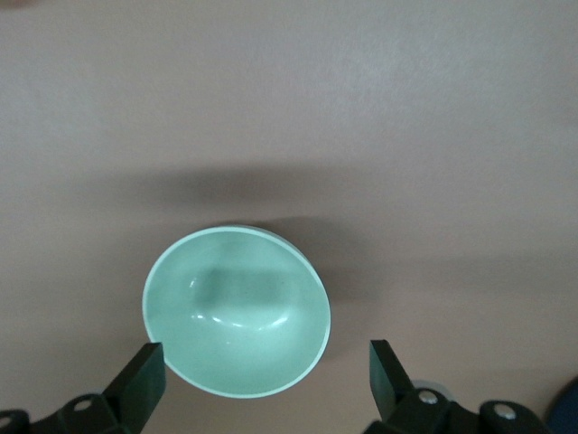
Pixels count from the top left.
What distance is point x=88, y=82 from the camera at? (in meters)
0.267
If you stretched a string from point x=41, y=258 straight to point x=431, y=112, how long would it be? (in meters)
0.347
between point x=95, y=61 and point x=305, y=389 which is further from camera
point x=305, y=389
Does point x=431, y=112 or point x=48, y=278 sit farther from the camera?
point x=48, y=278
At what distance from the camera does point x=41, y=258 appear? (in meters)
0.307
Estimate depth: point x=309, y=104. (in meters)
0.259
